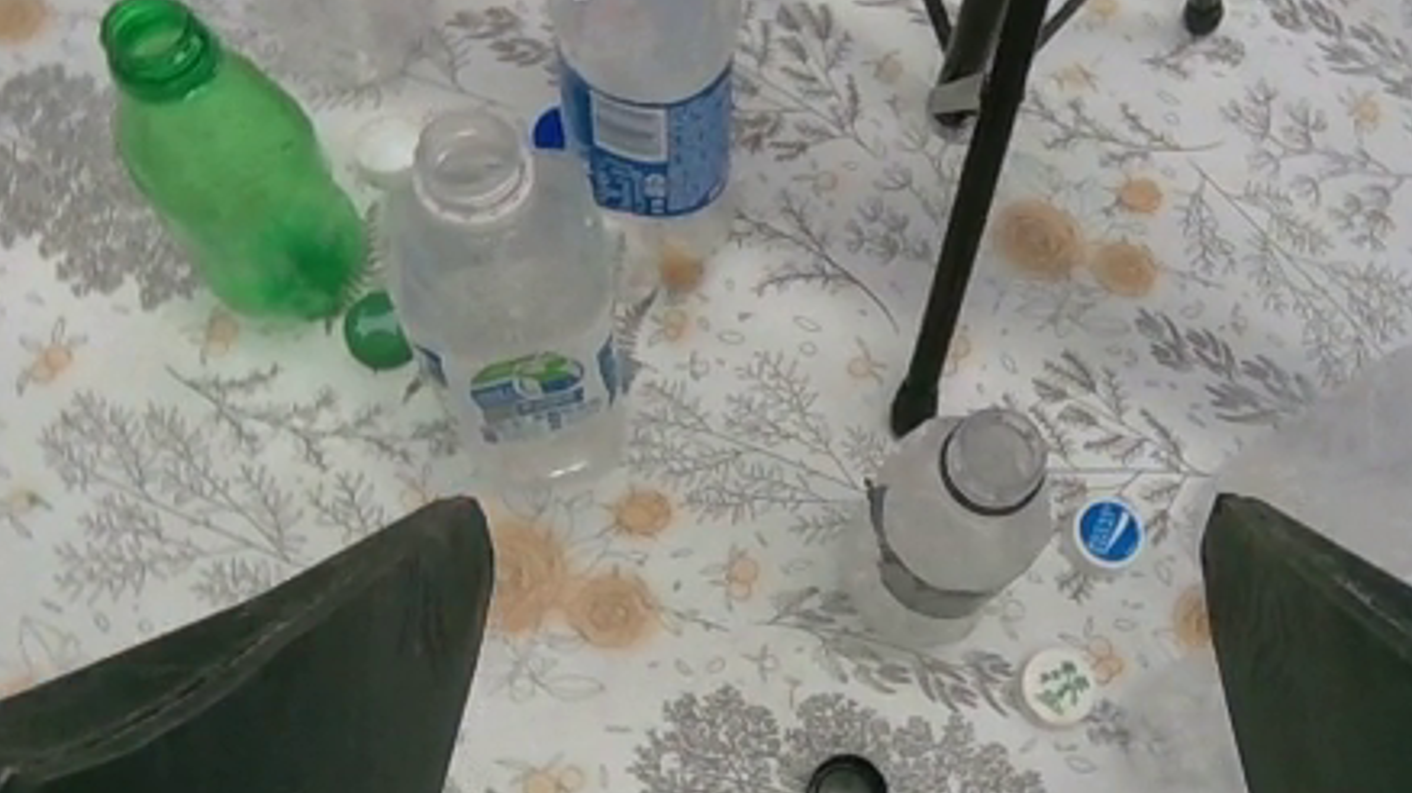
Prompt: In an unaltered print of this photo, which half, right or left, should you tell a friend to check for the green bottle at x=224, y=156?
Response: left

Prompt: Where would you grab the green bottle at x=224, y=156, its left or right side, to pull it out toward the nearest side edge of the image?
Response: left

